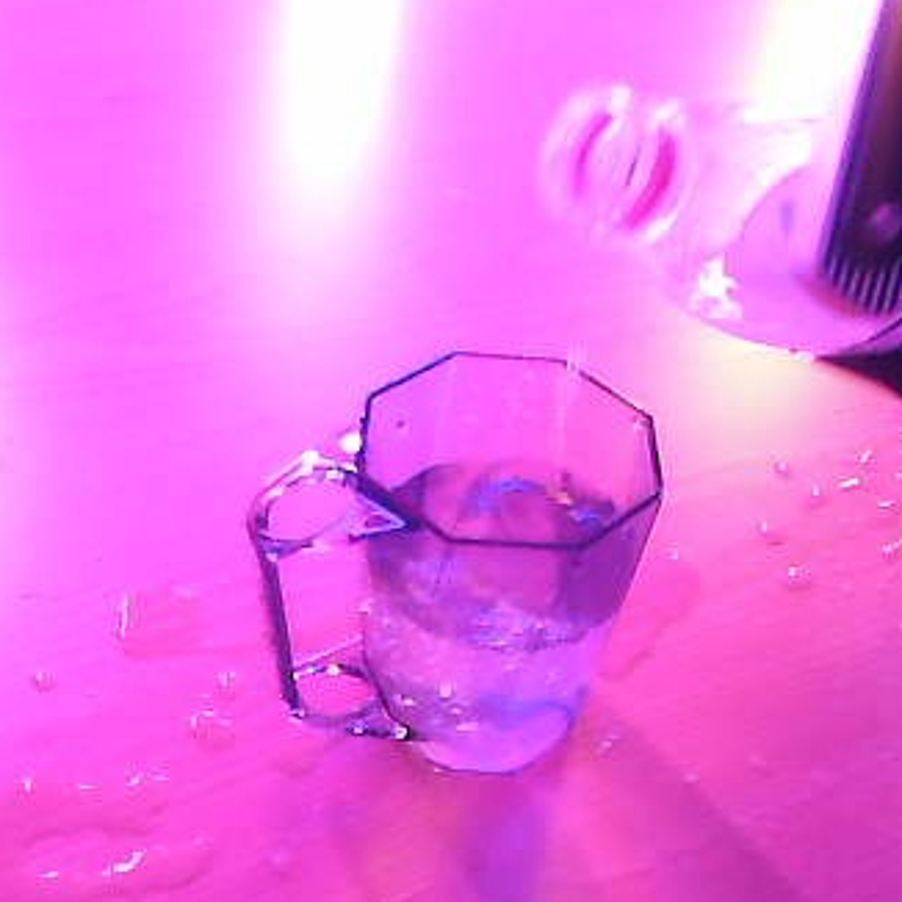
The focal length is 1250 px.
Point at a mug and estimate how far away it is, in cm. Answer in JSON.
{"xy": [493, 488], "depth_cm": 36.8}
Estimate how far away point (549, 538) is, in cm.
37.1
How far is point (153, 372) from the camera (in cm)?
49.5
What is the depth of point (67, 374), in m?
0.488
